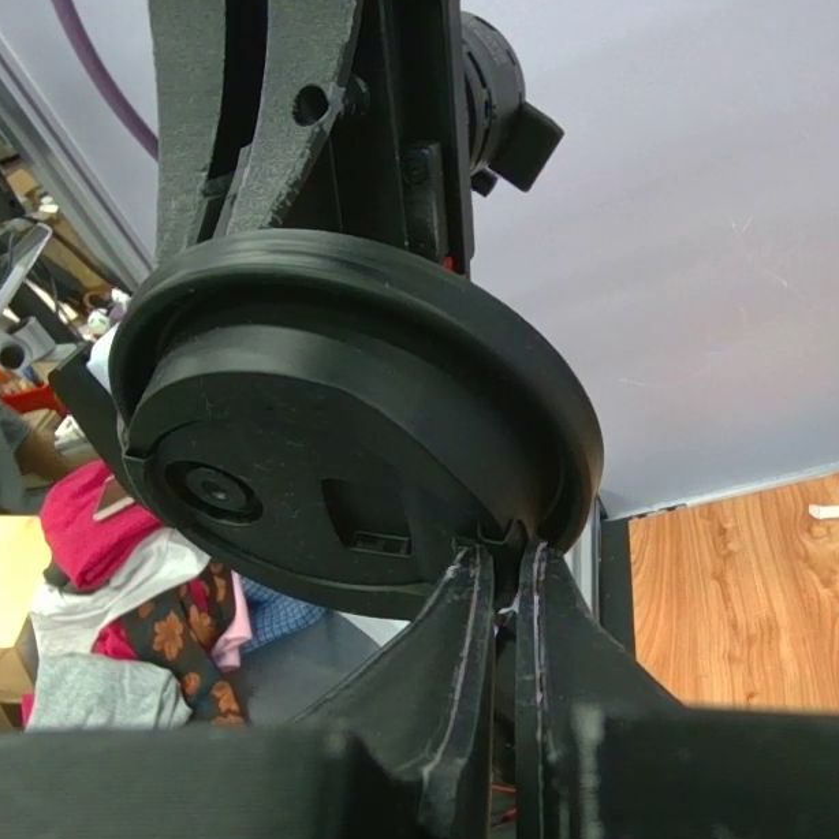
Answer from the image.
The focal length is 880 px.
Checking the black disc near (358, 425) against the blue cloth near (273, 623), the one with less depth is the black disc.
